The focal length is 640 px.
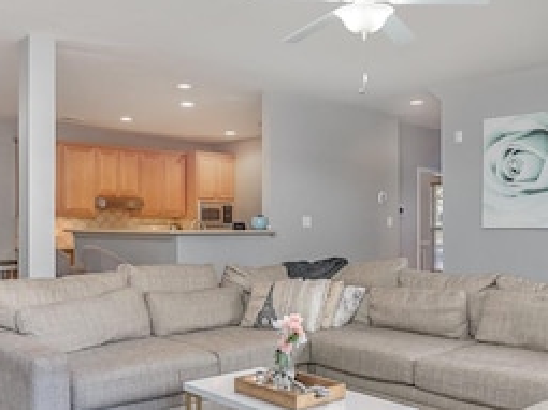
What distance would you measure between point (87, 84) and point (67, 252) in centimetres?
255

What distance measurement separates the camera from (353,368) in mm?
3900

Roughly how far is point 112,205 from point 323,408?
6.63 m

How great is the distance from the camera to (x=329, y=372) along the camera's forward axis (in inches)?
161

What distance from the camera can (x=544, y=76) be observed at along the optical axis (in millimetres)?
5701

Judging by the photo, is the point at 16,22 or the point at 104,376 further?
the point at 16,22

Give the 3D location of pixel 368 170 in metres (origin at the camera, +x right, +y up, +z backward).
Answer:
(1.16, 0.42, -7.90)

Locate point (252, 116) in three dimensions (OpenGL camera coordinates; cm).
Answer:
(-27, 112, -819)

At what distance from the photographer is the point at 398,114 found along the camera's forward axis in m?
8.34

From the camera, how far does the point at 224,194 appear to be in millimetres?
10133

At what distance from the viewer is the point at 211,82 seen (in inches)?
249

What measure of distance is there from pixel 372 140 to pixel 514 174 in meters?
2.37

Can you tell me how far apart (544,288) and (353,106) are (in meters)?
4.20

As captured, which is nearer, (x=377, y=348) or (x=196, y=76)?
(x=377, y=348)

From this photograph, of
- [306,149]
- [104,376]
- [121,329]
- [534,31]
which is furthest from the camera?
[306,149]

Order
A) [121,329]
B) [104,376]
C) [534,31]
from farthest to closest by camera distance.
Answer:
[534,31] > [121,329] > [104,376]

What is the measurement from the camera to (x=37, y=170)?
462cm

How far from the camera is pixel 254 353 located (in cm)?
383

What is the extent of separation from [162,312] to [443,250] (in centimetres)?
327

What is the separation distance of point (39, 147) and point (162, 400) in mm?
2173

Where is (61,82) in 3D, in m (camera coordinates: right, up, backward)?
(-2.06, 1.19, -6.25)

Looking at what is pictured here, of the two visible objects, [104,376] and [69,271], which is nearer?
[104,376]

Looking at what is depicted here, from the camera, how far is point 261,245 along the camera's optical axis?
661 cm
